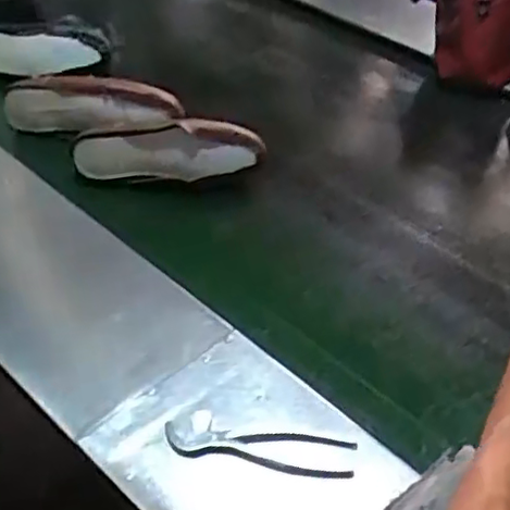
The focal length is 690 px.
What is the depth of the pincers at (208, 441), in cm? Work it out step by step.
Opposite edges: (166, 439), (354, 471)
True size ≈ 19.6 cm
Size in the image = sqrt((354 - 166)^2 + (471 - 439)^2) = 191 px
Depth = focal length * true size / size in the image = 690 * 19.6 / 191 = 70.8 cm
